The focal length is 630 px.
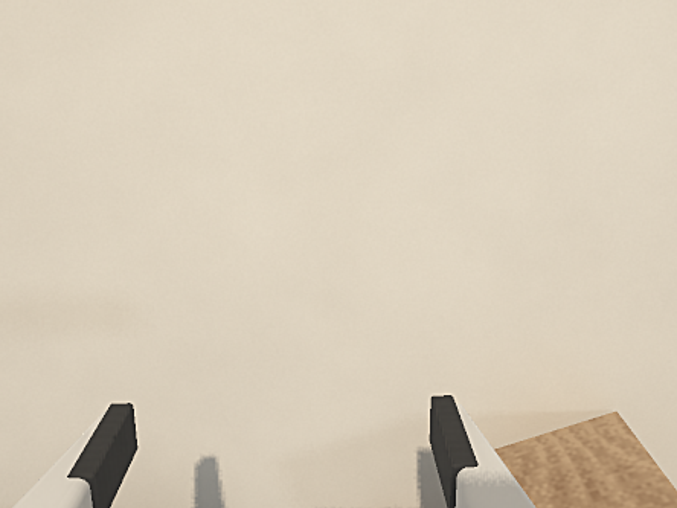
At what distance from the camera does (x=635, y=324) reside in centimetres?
19.6

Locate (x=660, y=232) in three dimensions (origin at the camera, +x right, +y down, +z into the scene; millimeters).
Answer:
(96, -6, 186)

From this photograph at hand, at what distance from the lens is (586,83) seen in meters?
0.173

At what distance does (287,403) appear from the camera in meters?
0.205

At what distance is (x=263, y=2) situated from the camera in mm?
166

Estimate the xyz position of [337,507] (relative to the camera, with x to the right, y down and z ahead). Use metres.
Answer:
(0.000, 0.085, 0.217)

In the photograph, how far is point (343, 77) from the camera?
17.2 cm

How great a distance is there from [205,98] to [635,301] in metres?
0.142

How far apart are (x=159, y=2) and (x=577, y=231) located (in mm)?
136

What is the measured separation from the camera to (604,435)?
197mm

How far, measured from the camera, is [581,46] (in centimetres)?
16.9

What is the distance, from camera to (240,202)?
0.184m

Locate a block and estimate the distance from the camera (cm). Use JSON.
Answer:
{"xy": [607, 501], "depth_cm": 17.4}

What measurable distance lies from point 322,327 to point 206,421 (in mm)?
50
